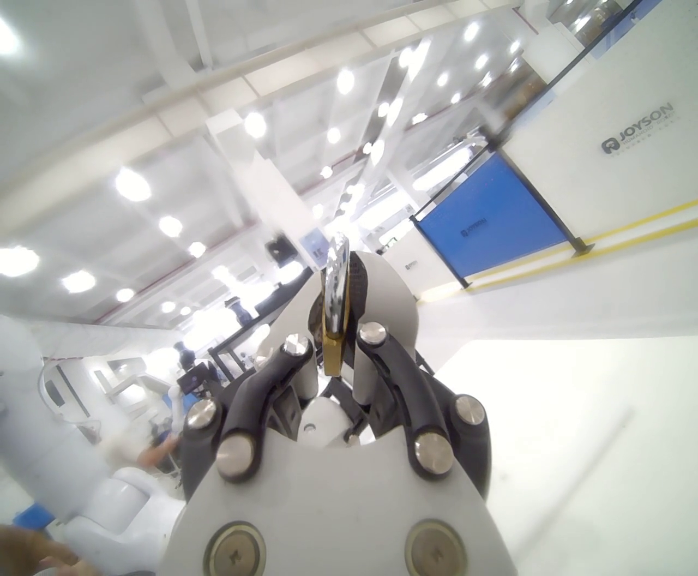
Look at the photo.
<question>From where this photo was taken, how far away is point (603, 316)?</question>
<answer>50.5 inches</answer>
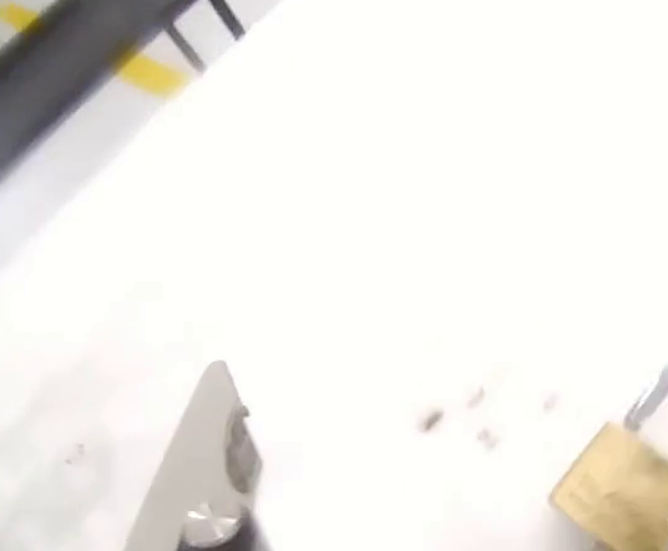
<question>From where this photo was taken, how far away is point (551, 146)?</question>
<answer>11.0 inches</answer>
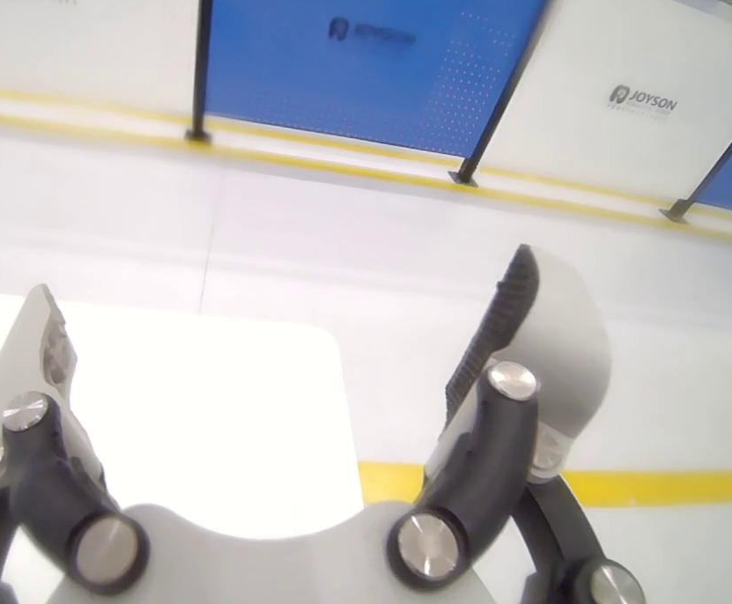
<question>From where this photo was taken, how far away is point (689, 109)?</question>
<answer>93.5 inches</answer>
